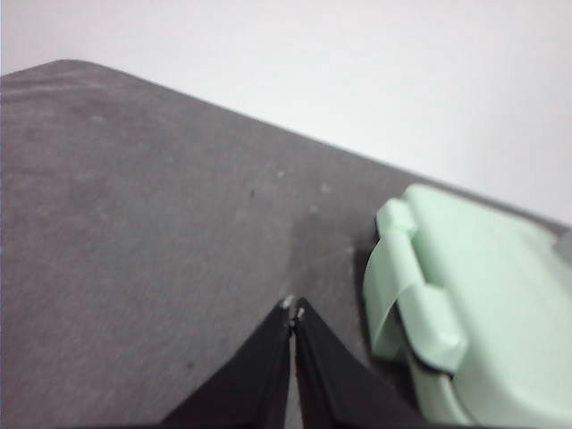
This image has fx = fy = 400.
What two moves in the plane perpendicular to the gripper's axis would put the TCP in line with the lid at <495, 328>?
right: 0.115 m; down: 0.072 m
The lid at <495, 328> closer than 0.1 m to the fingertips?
no
